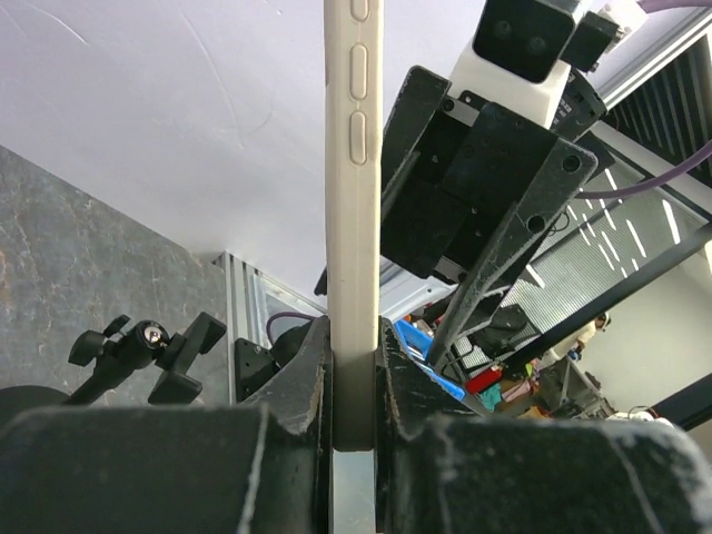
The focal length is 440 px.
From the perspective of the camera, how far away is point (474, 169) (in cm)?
22.6

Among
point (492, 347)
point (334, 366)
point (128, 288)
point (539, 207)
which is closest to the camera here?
point (334, 366)

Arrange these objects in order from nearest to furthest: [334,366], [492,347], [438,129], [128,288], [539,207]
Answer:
[334,366] → [539,207] → [438,129] → [128,288] → [492,347]

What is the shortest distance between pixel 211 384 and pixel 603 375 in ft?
16.119

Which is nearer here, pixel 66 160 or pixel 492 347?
pixel 66 160

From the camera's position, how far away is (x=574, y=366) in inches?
178.29

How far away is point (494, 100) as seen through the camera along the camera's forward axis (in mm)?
226

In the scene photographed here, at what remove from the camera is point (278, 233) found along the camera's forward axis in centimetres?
81.3

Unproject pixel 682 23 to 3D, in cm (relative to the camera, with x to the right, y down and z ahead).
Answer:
(53.6, -41.0, 72.4)

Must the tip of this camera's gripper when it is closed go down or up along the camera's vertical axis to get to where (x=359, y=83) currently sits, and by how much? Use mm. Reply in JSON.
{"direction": "up", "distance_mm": 60}

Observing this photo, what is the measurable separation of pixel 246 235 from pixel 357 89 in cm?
73.0

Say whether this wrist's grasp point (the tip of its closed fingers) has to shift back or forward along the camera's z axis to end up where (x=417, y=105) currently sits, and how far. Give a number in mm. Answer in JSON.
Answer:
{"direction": "forward", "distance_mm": 64}

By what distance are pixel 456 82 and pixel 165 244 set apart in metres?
0.588

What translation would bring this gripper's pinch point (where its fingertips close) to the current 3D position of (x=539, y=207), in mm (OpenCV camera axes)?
(84, -47, 53)

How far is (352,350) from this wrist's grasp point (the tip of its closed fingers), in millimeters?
42

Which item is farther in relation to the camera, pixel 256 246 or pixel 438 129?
pixel 256 246

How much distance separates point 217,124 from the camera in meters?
0.656

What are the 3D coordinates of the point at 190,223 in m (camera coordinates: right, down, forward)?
(-0.296, -0.078, 0.749)

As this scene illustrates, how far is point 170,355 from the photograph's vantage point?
0.305 metres

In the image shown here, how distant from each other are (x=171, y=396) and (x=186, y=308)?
365mm

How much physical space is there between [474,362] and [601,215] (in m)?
2.157

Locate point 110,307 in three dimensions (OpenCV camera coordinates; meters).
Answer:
(-0.304, 0.047, 0.523)

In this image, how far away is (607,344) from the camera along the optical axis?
4.595 metres

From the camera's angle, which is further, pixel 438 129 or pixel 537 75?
pixel 438 129

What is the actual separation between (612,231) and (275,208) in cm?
478.3

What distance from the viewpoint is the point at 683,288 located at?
14.497ft

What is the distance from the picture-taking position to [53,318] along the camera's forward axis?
0.456 m
